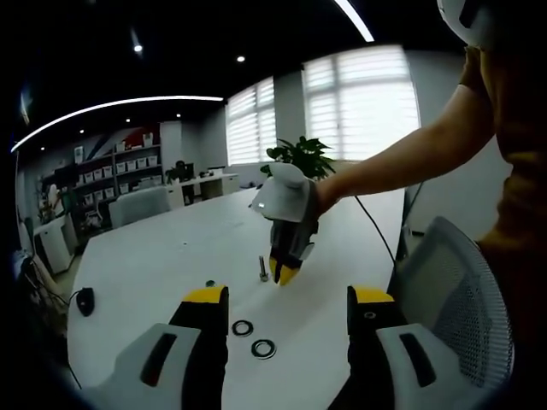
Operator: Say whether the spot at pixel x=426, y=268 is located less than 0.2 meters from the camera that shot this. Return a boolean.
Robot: false
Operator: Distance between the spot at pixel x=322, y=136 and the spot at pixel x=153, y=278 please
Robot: ~2.75 meters
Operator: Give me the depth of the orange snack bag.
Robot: can't see any orange snack bag
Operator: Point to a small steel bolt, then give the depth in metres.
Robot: x=263, y=272, 0.37 meters
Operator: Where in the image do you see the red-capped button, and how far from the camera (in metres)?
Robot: no red-capped button in this image
